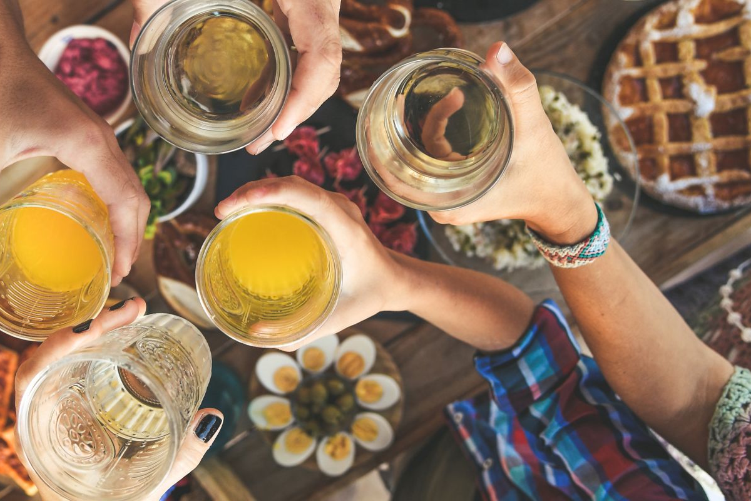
Need depth of the wooden platter of eggs near (326, 402) from the camera. A rough figure will do.
The wooden platter of eggs near (326, 402) sits about 77 cm away.
Which would the camera see as farther away: the spot at pixel (255, 307) or the spot at pixel (412, 386)?
The spot at pixel (412, 386) is further away.
How far does the spot at pixel (621, 171) lie from the point of view of this shot? A rough figure will do.
Approximately 72 cm.
Straight-line distance, the spot at pixel (621, 171) to the wooden platter of eggs near (326, 402)? A rough figure will do.
Best guess: 37 cm.
